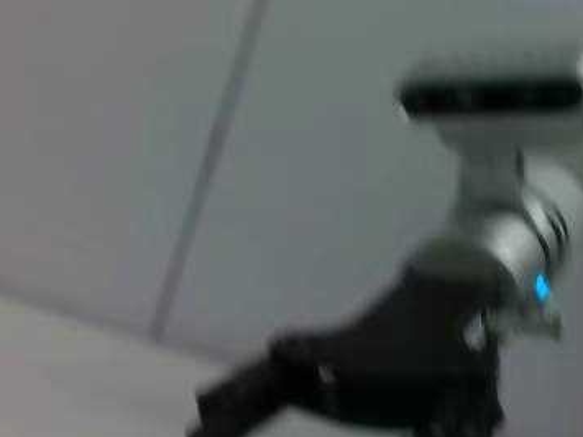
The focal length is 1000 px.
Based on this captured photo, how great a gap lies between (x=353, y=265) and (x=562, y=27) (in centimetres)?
26.2

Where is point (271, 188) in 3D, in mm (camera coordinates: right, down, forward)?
(-17, -26, 854)

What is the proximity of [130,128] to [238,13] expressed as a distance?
0.135m

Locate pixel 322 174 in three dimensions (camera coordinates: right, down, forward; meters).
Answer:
(0.027, -0.037, 0.849)

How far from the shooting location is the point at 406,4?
821 millimetres

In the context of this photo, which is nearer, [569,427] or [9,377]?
[9,377]

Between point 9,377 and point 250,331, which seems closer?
point 9,377

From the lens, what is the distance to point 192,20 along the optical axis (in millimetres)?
839

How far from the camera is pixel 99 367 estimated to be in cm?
77.1

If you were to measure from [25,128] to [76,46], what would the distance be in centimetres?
8.4

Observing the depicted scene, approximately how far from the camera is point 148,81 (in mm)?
850

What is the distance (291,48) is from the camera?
32.87 inches

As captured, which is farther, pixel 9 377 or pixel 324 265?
pixel 324 265

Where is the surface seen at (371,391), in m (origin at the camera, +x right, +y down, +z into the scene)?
(0.030, 0.065, 0.378)

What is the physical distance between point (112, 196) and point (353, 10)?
261 mm

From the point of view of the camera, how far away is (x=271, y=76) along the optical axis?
840 mm

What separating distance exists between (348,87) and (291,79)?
0.049 metres

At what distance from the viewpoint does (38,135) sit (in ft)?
2.835

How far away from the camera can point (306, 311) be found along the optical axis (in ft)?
2.852

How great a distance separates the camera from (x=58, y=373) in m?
0.738

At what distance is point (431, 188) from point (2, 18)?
391 mm
